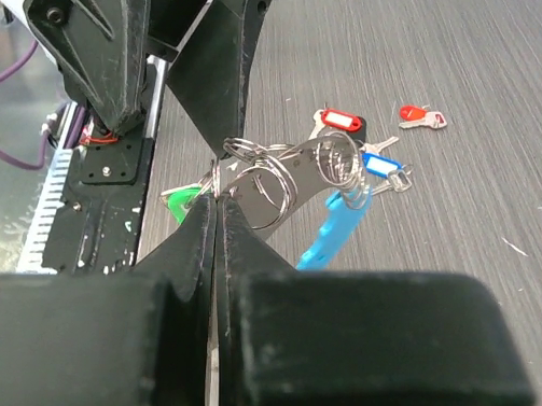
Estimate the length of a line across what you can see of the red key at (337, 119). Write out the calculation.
Physical span ≈ 4.8 cm
Edge pixels: (321, 115), (361, 125)
Span in pixels = √((361 - 321)² + (125 - 115)²) = 41 px
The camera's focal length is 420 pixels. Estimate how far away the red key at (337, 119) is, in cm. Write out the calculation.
Distance from the camera = focal length × physical span / span in pixels = 420 × 4.8 / 41 = 49.2 cm
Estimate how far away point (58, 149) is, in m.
0.545
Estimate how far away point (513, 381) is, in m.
0.030
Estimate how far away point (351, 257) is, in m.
0.416
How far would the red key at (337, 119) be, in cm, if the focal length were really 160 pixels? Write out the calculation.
Distance from the camera = focal length × physical span / span in pixels = 160 × 4.8 / 41 = 18.7 cm
